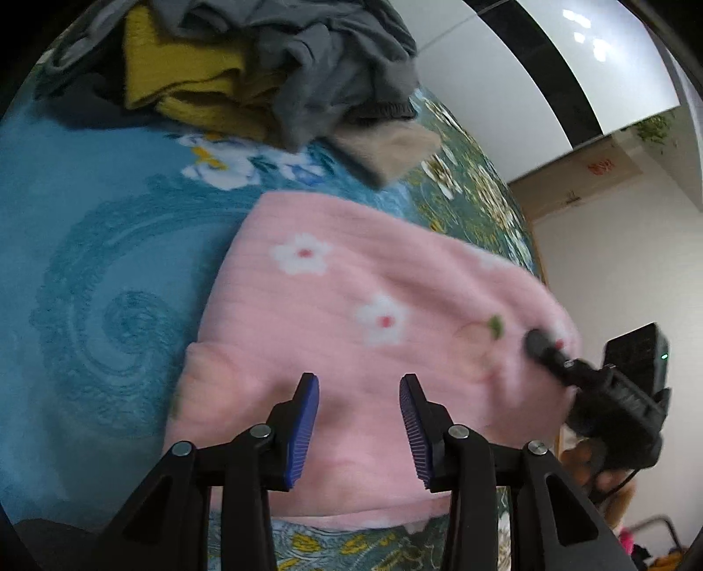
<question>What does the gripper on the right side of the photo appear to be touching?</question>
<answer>It appears to be touching the edge of a pink cloth with white flowers.</answer>
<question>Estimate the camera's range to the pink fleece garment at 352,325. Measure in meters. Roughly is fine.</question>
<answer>0.16 m.</answer>
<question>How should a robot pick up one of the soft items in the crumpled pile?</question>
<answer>Pinch a loose fold and lift gently.</answer>
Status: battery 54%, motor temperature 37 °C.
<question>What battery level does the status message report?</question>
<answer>The status message reports a battery level of 54%.</answer>
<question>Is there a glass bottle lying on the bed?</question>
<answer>No, there is no glass bottle on the bed.</answer>
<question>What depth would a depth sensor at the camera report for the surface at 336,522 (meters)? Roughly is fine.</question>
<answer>0.15 m.</answer>
